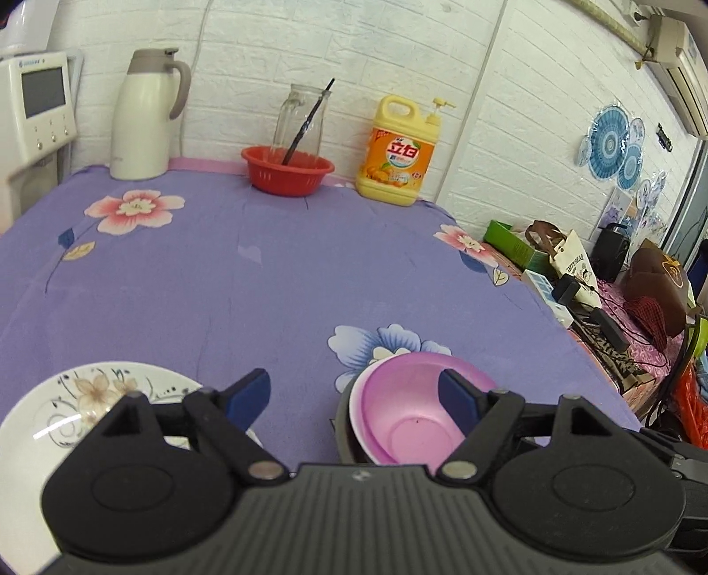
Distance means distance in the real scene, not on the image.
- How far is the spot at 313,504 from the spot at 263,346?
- 23.0 centimetres.
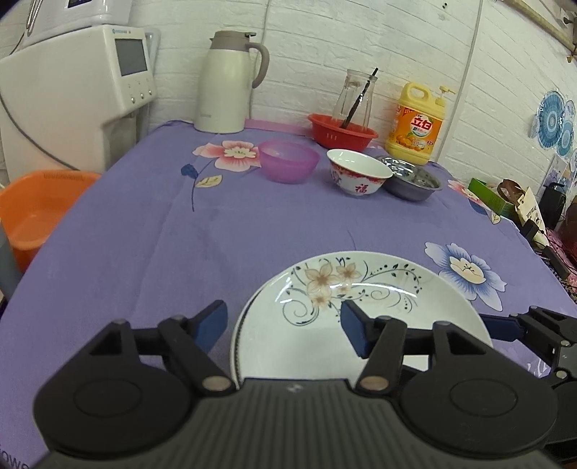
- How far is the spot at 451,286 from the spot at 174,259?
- 24.3 centimetres.
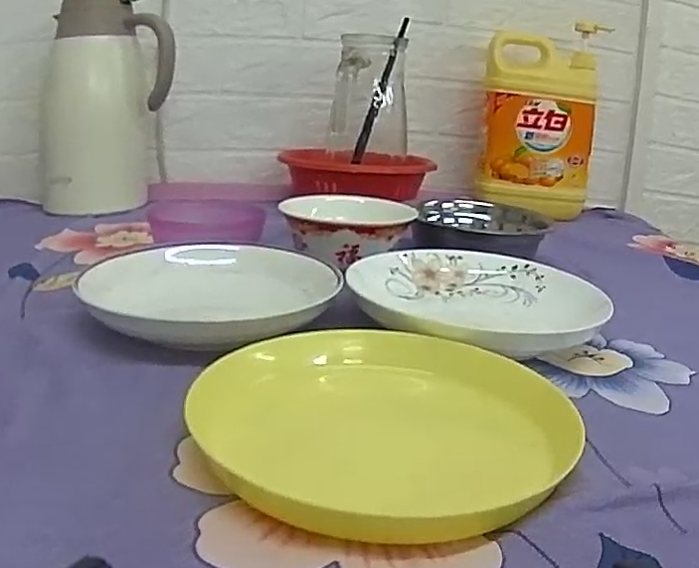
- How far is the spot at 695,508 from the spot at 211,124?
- 79.3 centimetres.
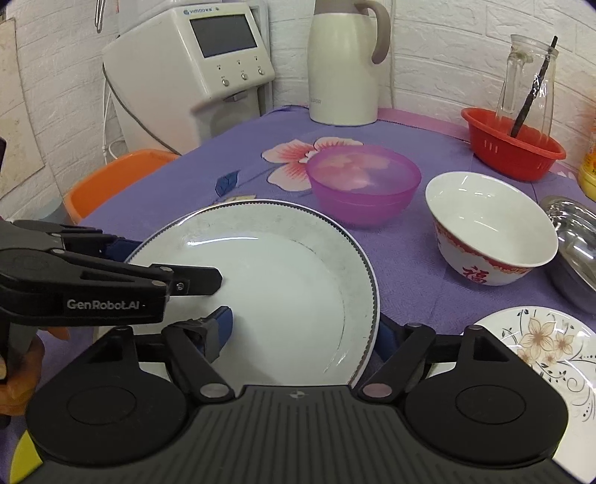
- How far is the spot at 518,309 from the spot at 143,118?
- 78.0 centimetres.
